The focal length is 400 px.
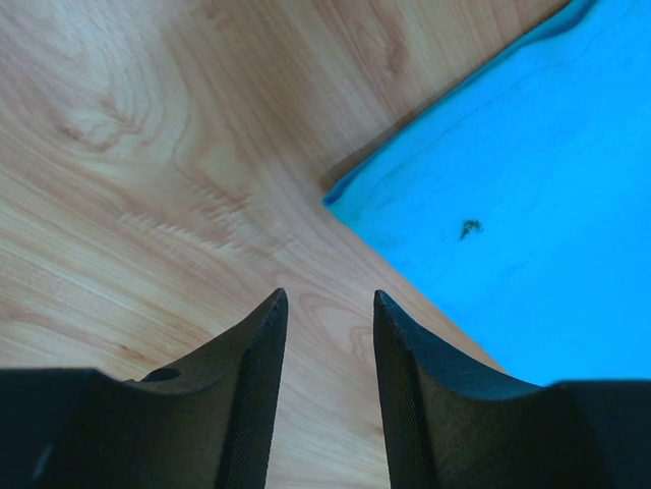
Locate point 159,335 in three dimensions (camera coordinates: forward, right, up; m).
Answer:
(0.188, -0.082, -0.042)

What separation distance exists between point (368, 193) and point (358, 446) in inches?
9.26

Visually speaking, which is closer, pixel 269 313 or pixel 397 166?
pixel 269 313

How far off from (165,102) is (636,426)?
0.446 feet

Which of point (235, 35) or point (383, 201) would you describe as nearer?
point (235, 35)

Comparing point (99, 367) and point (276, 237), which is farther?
point (99, 367)

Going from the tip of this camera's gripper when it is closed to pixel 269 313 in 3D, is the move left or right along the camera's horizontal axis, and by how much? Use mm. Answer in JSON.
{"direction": "left", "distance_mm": 18}

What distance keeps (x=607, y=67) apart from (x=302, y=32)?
0.12m

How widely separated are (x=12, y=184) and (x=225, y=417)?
0.12 meters

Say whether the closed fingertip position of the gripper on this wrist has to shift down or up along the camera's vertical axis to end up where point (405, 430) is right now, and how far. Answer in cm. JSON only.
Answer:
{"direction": "down", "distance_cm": 1.9}

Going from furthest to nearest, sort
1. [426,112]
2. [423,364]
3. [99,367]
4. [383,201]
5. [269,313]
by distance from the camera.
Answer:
[99,367] → [383,201] → [426,112] → [269,313] → [423,364]

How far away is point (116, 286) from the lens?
0.541 feet

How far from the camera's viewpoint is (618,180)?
19.3 cm

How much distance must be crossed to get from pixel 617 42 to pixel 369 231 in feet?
0.39

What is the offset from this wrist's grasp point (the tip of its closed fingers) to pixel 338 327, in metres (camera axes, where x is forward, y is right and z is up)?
(0.067, 0.004, -0.023)

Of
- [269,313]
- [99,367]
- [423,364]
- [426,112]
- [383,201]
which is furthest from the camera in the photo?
[99,367]

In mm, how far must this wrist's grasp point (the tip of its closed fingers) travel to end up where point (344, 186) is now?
46

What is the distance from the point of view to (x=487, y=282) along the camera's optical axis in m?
0.22

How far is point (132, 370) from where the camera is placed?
0.20 metres

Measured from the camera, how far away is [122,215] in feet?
0.48

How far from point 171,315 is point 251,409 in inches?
4.41

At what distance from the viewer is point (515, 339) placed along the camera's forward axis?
0.871 feet

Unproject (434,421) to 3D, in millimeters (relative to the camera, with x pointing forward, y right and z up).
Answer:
(63, 16, -28)

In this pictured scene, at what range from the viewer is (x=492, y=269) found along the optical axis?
0.21 m

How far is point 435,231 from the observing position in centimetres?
18.7

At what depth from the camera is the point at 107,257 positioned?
0.509 ft

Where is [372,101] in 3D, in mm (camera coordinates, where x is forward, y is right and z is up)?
(141, 14, 52)
